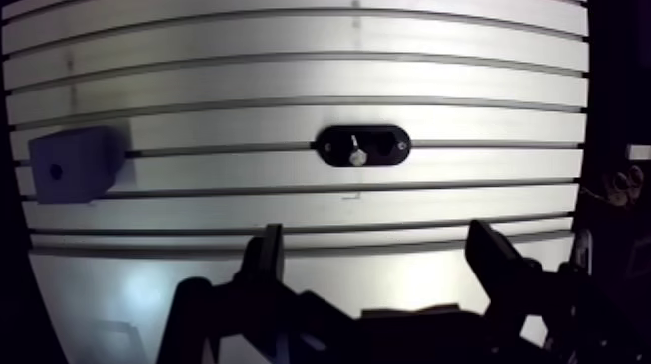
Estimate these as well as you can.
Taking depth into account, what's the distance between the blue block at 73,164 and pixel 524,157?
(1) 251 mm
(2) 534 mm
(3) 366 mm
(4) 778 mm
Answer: 2
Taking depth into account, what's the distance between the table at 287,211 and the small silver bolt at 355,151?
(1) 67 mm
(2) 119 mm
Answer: 2
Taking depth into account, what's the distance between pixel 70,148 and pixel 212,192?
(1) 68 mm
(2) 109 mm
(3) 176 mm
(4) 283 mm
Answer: 3
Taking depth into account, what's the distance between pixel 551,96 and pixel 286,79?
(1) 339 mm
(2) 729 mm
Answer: 1
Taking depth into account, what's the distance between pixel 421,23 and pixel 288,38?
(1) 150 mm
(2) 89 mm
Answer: 1
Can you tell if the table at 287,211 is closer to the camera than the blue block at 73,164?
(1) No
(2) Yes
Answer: 1
